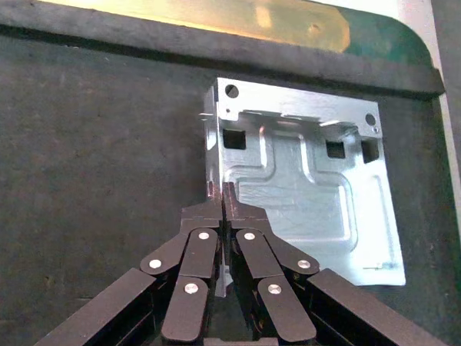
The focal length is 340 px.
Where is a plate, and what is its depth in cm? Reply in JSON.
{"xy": [313, 189], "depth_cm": 18.9}
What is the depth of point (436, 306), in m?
0.213
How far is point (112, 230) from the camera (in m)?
0.183
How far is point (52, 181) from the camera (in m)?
0.183
